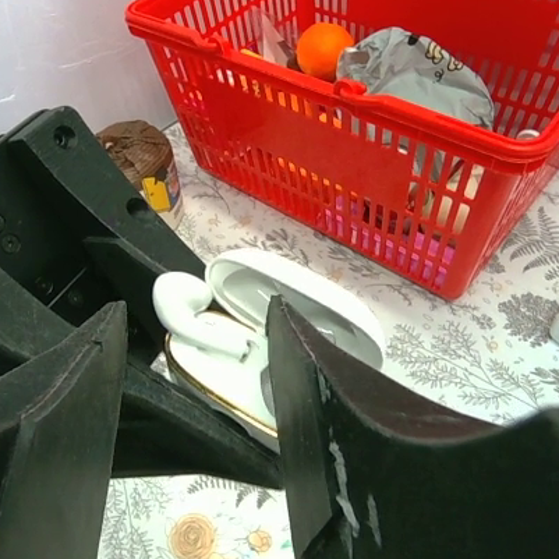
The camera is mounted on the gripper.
1. The charging case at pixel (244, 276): how far in front of the fingers, along the direction the hand points?
0.8 cm
2. Give the distance from the end effector fingertips to the white earbud.
1.1 cm
3. how far is the charging case off the gripper centerline, left or right?
1.3 cm to the right
